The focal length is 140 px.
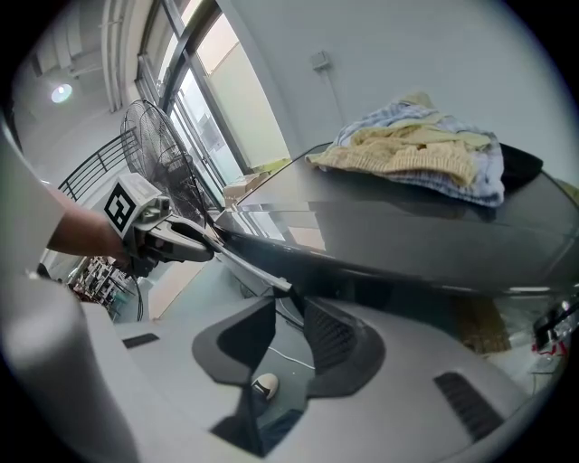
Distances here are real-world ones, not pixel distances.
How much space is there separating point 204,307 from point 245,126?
1.93m

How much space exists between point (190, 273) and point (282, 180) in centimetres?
208.4

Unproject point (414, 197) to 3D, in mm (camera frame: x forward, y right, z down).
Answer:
(90, 106, -27)

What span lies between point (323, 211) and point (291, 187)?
0.308 ft

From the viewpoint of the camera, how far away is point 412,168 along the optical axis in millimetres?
84

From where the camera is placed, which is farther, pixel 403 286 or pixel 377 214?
pixel 377 214

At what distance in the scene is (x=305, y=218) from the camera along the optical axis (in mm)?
130

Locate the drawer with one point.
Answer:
[250, 262]

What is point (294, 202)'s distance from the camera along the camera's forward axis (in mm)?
158

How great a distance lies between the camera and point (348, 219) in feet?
0.37

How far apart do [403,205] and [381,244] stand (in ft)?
0.15

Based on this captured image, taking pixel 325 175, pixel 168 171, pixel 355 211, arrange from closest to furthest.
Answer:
pixel 355 211
pixel 325 175
pixel 168 171

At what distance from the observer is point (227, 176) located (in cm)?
197.4

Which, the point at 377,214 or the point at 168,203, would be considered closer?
the point at 377,214

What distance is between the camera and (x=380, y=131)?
123mm

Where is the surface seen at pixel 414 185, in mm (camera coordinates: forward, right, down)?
(100, 119, -41)

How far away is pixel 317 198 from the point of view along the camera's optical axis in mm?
149

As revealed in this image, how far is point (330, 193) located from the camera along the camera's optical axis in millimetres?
147
